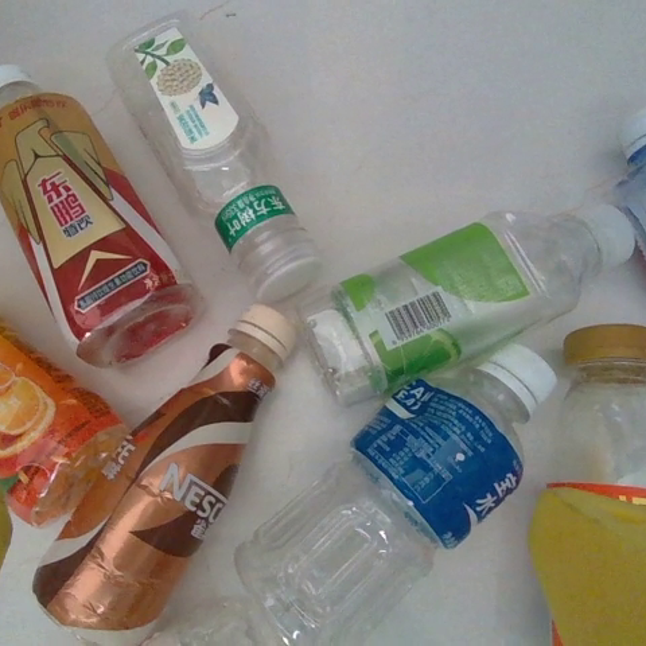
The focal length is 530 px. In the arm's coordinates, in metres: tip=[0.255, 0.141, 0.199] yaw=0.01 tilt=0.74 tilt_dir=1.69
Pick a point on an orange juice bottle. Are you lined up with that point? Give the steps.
Orange juice bottle: at (31, 429)
Where the gripper would land if lowered vertically: (299, 484)
Error right in the picture ~ -0.115 m
Error up in the picture ~ 0.022 m
Picture right, in the arm's axes = (cos(yaw), sin(yaw)) = (cos(0.01), sin(0.01)) = (1.000, 0.010)
Picture up, in the arm's axes = (-sin(yaw), cos(yaw)) = (-0.010, 1.000)
Move = error right * picture right + error up * picture up = -0.115 * (1.000, 0.010) + 0.022 * (-0.010, 1.000) = (-0.115, 0.021) m
New position = tip + move = (0.255, 0.141) + (-0.115, 0.021) = (0.140, 0.162) m
Distance to move = sqrt((-0.115)**2 + 0.021**2) = 0.117 m
Lined up (within 0.02 m)? 0.117 >= 0.02, so no
